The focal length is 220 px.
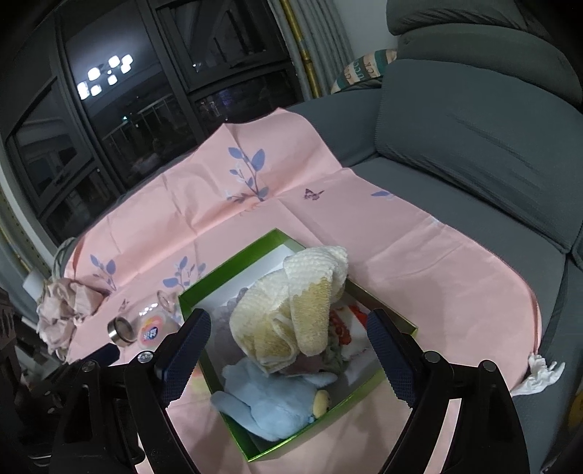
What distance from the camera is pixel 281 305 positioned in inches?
7.99

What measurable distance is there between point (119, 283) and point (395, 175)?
0.939 m

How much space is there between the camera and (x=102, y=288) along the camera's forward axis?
0.583 meters

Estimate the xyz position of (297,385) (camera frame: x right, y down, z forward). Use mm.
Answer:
(7, 121, 174)

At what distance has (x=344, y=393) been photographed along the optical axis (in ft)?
0.715

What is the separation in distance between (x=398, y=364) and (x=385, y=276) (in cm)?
27.8

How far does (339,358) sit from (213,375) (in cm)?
15.0

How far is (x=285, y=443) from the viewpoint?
0.139m

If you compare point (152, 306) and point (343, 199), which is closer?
point (152, 306)

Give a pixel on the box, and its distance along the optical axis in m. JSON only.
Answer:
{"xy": [228, 262], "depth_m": 0.352}

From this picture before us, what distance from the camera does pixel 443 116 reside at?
0.390 meters

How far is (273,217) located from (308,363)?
1.293 ft

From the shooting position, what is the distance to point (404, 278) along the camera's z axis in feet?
1.033

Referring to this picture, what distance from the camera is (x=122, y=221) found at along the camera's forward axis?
22.08 inches

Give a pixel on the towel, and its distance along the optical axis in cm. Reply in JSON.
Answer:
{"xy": [292, 310], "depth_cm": 17.7}

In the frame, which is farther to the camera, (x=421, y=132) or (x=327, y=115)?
(x=327, y=115)

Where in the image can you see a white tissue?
(539, 376)

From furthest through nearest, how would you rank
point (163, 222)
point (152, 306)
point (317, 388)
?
1. point (163, 222)
2. point (152, 306)
3. point (317, 388)

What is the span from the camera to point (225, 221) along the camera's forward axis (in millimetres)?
603

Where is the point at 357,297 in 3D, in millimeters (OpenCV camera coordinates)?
(82, 58, 260)
